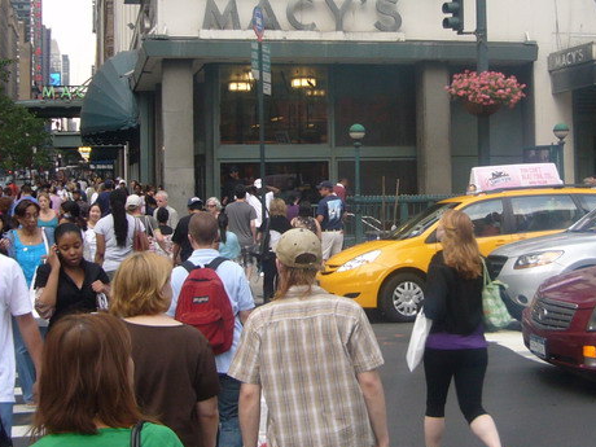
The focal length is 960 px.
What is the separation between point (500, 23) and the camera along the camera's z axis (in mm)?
25447

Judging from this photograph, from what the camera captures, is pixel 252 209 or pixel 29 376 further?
pixel 252 209

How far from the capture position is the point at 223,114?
27.3m

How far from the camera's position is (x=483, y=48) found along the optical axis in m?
17.3

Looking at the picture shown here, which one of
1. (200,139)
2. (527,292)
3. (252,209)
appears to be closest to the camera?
(527,292)

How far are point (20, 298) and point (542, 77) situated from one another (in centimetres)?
2222

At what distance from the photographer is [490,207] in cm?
1374

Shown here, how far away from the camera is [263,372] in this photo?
4046 millimetres

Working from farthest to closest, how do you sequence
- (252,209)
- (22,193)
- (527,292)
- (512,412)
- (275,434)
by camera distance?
(22,193)
(252,209)
(527,292)
(512,412)
(275,434)

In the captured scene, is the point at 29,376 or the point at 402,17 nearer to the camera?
the point at 29,376

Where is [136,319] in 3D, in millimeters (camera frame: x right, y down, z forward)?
(-736, 440, 4552)

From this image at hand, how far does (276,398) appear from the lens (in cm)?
398

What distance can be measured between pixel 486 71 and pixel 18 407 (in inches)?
454

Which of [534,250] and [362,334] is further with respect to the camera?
[534,250]

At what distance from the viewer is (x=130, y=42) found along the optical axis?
5326 centimetres

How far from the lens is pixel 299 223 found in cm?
1147

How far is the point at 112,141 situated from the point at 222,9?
22751 mm

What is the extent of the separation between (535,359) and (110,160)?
66.5 meters

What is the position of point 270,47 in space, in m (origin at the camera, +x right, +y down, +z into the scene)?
(-0.68, -4.40, 23.99)

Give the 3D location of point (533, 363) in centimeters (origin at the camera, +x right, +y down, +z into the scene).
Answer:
(252, 150, 1016)

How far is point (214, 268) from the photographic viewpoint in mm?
6357

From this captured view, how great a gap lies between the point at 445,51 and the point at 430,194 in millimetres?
4157

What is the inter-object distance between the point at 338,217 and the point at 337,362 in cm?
1427
